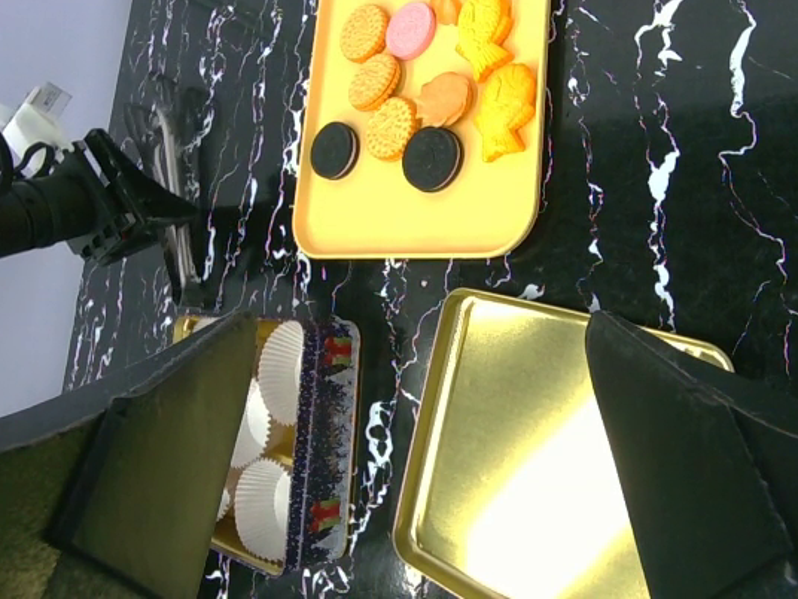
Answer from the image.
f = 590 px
**which way from the orange cookie at (x=392, y=125) are the jaws in the image, right or left?
1) left 2) right**
2) right

**in the photo, does the orange cookie at (x=392, y=125) have to go down or up to get to the orange tray at (x=368, y=215)?
1) down 2) up**
1) down

**Is the orange tray at (x=368, y=215) to the right or left of the gripper in the image?
1) right 2) left**
2) left

**How do I get the black cookie at (x=435, y=151) to the location of the orange cookie at (x=392, y=125)? Answer in camera directions: left/right, up/down, forward/back.
1) 31 mm left, 23 mm down and 27 mm forward 2) 31 mm right, 23 mm up and 27 mm forward 3) 31 mm right, 23 mm down and 27 mm forward 4) 31 mm left, 23 mm up and 27 mm forward**
4) 31 mm left, 23 mm up and 27 mm forward

